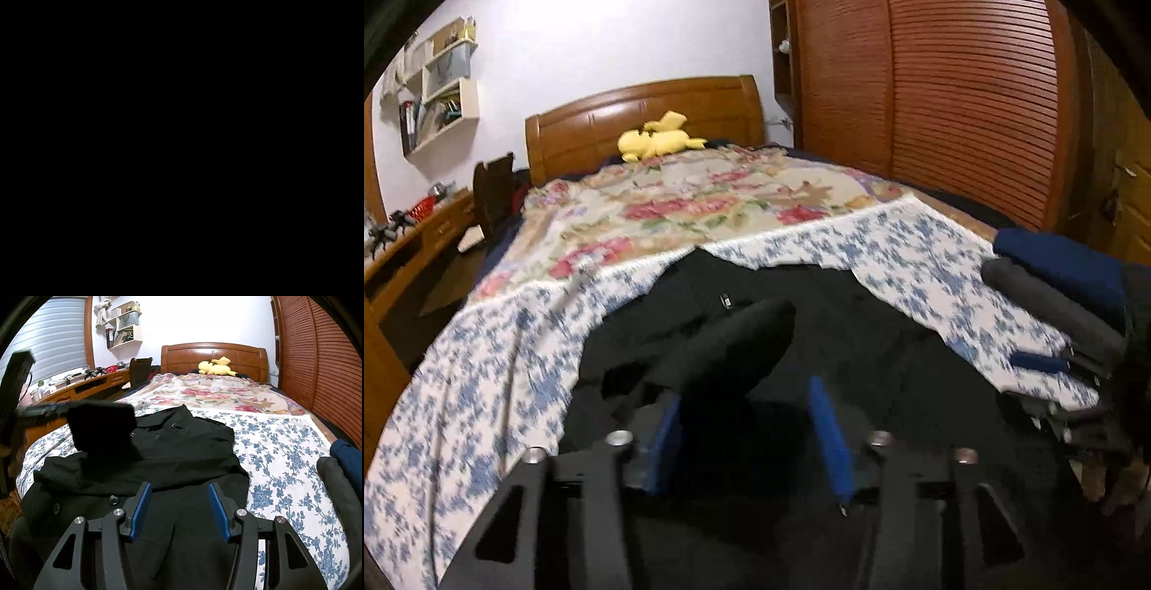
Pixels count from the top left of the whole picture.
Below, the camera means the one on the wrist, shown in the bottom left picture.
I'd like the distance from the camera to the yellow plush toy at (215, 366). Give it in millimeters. 1385 mm or so.
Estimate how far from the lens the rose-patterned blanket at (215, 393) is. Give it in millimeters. Approximately 971 mm.
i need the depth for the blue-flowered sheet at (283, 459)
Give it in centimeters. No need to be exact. 31 cm, roughly.
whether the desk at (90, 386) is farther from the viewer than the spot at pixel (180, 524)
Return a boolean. True
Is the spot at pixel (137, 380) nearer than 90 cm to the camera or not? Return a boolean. False
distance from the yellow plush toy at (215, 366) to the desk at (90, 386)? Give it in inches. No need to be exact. About 54 in.
